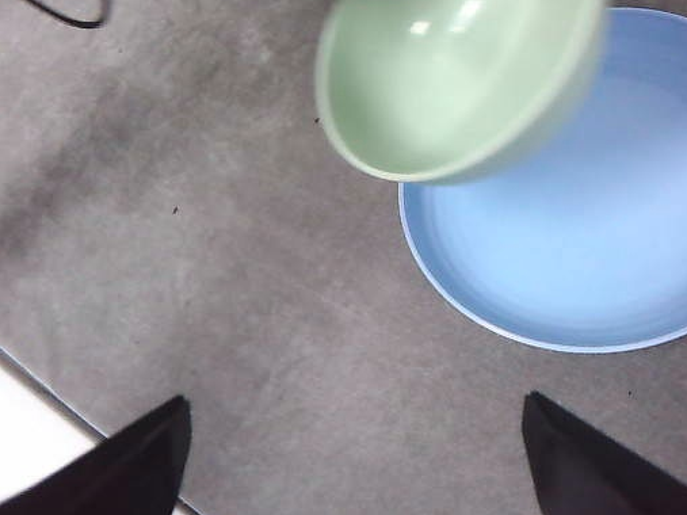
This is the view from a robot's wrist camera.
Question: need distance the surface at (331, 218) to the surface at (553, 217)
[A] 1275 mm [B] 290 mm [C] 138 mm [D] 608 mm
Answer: [C] 138 mm

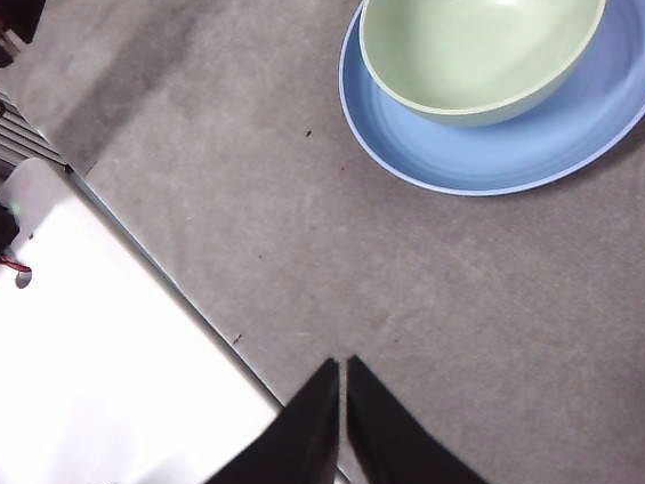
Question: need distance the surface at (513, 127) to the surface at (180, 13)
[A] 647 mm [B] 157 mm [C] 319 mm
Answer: [C] 319 mm

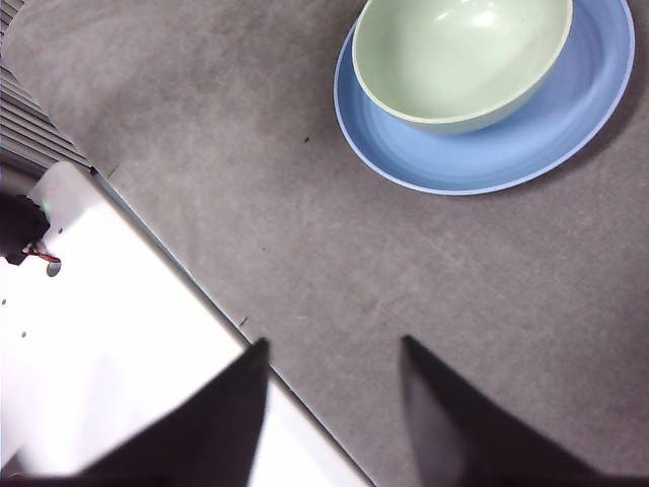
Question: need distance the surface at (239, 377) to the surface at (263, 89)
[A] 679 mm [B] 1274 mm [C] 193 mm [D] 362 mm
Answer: [D] 362 mm

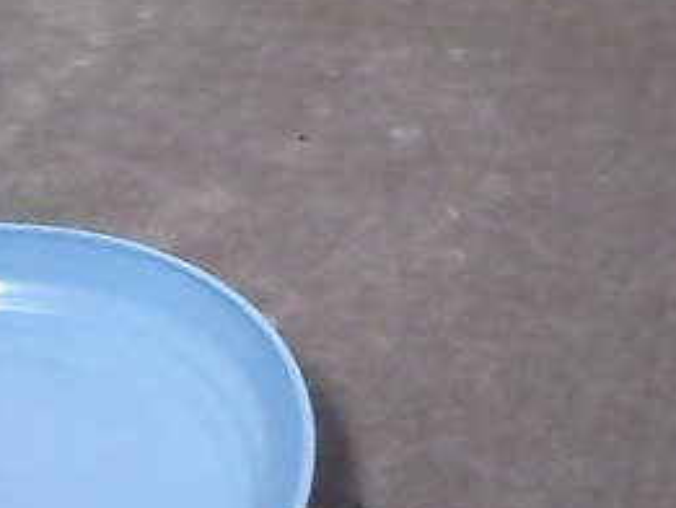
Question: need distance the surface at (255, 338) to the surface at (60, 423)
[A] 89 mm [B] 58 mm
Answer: [B] 58 mm

